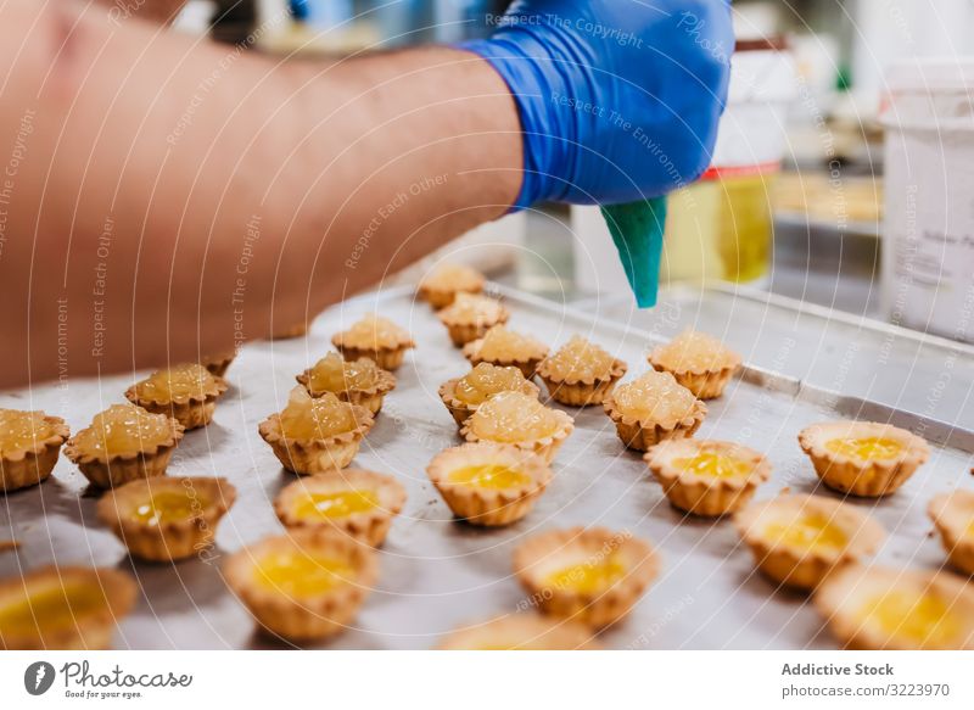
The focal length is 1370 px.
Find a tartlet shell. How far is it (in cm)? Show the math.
Position in the image: (304, 608)
Opposite edges: (234, 592), (375, 580)
Span in the image = sqrt((375 - 234)^2 + (592 - 580)^2) = 142 px
True span ≈ 4.8 cm
Depth = focal length * true span / span in the image = 1370 * 4.8 / 142 = 46.3 cm
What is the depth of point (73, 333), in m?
0.438
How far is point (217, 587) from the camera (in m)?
0.481
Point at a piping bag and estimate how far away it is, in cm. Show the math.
Position in the image: (639, 244)
Opposite edges: (633, 202), (647, 307)
Span in the image = sqrt((647 - 633)^2 + (307 - 202)^2) = 106 px
True span ≈ 4.9 cm
Depth = focal length * true span / span in the image = 1370 * 4.9 / 106 = 63.3 cm
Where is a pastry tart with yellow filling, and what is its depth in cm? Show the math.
Position in the image: (521, 635)
Opposite edges: (440, 642), (591, 633)
Span in the image = sqrt((591 - 440)^2 + (642 - 633)^2) = 151 px
True span ≈ 5.0 cm
Depth = focal length * true span / span in the image = 1370 * 5.0 / 151 = 45.4 cm
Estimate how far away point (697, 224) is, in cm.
81.0
